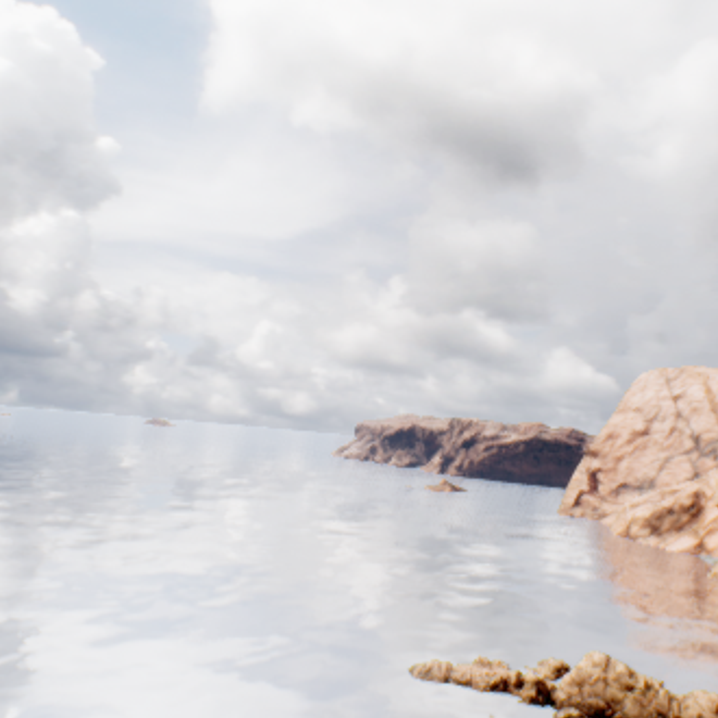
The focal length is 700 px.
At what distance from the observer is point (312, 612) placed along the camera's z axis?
50381mm

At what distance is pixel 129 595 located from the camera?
50.8 m

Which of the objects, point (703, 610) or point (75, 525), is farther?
point (75, 525)

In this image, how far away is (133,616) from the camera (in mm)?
46058

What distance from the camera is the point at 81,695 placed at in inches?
1336

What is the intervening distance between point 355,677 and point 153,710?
10.7 m

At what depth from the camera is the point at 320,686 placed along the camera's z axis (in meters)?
37.3

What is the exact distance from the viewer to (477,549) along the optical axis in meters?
81.2

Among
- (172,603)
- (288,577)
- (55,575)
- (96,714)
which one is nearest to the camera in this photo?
(96,714)

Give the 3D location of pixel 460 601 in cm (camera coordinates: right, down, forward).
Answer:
(792, 1822, 5697)

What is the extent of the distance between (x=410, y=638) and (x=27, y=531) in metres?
41.1

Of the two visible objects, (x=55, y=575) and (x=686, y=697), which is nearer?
(x=686, y=697)

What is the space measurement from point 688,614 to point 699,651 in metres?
10.8

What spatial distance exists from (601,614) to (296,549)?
29.2 m

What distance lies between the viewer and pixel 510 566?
72.6 metres

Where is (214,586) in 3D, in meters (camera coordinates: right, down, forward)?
(-10.76, 16.45, 55.17)

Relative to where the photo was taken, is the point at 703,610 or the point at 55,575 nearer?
the point at 55,575

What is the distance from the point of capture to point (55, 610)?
45881 millimetres

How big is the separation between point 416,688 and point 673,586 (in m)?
42.4

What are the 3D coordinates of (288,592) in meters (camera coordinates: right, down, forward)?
(-5.21, 16.91, 55.05)

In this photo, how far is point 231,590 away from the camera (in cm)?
5433

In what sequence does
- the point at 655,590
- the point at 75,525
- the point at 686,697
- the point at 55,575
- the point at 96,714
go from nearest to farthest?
the point at 96,714 → the point at 686,697 → the point at 55,575 → the point at 655,590 → the point at 75,525

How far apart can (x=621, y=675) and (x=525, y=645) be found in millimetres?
11494
